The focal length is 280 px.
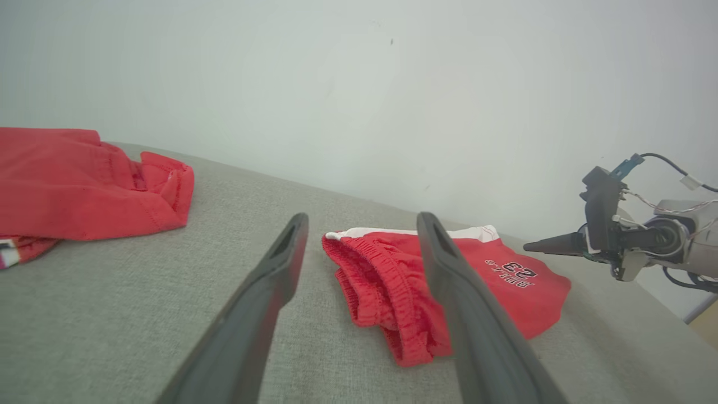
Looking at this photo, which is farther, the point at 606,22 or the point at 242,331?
the point at 606,22

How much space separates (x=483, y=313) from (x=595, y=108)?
2.416 feet

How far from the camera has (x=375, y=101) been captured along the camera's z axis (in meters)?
0.534

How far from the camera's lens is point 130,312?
0.183 m

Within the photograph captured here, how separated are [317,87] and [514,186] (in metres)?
0.493

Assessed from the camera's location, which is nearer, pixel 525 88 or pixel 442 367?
pixel 442 367

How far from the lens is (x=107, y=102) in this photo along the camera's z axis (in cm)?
49.6

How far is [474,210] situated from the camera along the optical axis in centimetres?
66.9

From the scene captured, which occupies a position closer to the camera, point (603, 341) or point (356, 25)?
point (603, 341)

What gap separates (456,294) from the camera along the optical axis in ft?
0.249

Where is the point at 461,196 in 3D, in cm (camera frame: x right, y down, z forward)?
(23.6, -4.3, 64.9)

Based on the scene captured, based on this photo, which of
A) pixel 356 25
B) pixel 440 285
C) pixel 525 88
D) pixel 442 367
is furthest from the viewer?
pixel 525 88

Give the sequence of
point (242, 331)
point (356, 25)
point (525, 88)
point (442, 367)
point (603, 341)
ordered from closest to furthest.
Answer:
point (242, 331) < point (442, 367) < point (603, 341) < point (356, 25) < point (525, 88)

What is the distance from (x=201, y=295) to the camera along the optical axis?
0.208 meters

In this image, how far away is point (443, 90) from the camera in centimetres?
53.4

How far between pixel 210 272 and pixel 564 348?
355 millimetres

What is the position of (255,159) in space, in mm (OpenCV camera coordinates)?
(-223, -115, 570)

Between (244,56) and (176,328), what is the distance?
47.6 cm

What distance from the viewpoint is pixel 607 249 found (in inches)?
11.35

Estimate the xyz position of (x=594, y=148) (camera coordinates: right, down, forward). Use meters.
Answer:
(0.535, -0.152, 0.616)

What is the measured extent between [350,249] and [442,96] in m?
0.436

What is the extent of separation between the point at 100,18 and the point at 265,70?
28.7 cm

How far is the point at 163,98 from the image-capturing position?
1.648 feet
